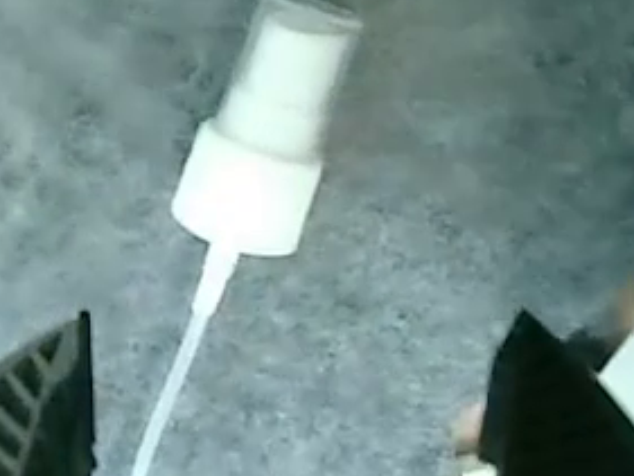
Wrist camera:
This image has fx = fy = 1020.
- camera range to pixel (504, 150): 8 inches
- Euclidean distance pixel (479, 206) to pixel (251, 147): 2 inches
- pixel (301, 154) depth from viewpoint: 7 inches
